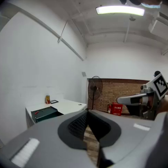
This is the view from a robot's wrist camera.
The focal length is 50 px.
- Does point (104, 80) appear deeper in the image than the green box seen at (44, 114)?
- Yes
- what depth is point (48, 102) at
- About 0.74 m
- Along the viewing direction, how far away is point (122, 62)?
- About 1.61 m
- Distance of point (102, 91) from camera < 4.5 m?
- Yes
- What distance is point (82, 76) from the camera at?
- About 2.01 m
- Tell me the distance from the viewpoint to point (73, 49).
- About 1.36 m
